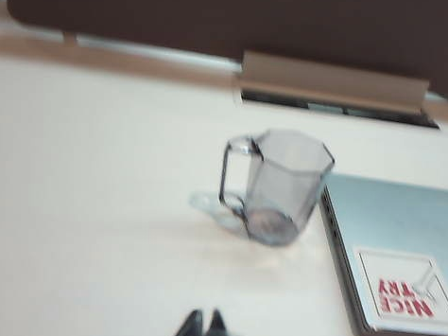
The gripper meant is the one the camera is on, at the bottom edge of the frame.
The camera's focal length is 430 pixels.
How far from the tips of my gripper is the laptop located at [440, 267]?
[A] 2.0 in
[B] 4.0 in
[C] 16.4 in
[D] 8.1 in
C
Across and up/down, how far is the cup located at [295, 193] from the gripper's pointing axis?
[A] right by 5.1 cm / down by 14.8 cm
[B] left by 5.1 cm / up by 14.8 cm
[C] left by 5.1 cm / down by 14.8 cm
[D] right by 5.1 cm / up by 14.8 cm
A
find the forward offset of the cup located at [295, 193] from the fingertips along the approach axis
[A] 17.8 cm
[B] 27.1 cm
B
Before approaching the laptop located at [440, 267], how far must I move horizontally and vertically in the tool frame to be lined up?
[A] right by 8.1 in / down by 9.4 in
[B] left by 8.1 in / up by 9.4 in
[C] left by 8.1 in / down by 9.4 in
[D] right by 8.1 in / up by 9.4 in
A
